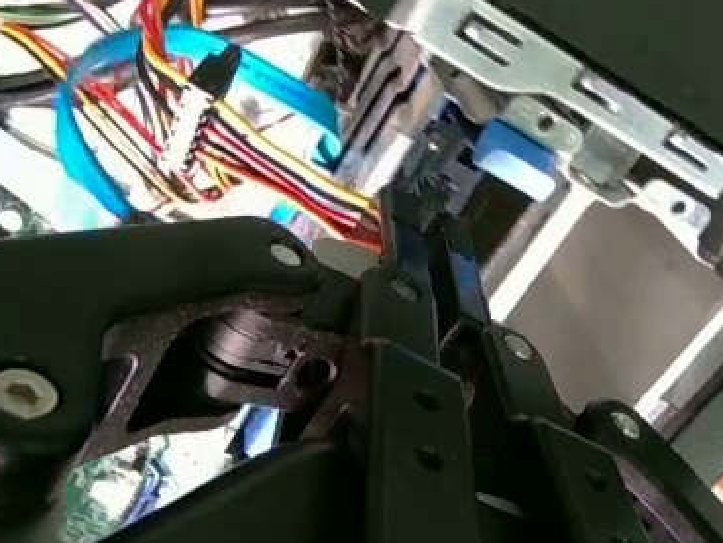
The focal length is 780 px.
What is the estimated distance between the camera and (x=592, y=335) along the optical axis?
0.826ft

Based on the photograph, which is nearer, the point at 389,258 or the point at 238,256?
the point at 238,256

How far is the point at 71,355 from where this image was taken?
0.076 metres

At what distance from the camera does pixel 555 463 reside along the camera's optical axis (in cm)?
9.4

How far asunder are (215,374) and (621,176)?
0.104 metres

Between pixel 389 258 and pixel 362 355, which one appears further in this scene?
pixel 389 258

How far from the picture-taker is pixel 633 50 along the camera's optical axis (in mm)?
137

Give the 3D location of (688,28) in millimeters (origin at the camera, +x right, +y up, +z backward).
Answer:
(57, 42, -136)

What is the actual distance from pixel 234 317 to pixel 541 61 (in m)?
0.075

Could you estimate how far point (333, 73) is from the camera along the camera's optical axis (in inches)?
10.70

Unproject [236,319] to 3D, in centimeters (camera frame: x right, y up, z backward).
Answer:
(-1.7, -0.7, -10.7)

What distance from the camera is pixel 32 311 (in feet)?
0.257

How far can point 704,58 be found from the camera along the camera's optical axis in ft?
0.453

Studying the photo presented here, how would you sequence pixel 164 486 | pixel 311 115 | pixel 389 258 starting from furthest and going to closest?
pixel 164 486, pixel 311 115, pixel 389 258

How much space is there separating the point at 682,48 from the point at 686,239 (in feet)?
0.169

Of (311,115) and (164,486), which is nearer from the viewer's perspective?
(311,115)

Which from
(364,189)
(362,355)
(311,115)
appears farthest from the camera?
(311,115)

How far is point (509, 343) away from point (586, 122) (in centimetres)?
6.2

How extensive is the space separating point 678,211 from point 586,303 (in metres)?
0.100

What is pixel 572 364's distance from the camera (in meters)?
0.255

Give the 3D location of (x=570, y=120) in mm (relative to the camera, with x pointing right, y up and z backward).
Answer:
(42, 30, -158)

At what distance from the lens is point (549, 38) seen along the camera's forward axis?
14.0cm

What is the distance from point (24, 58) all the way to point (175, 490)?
20.7 centimetres
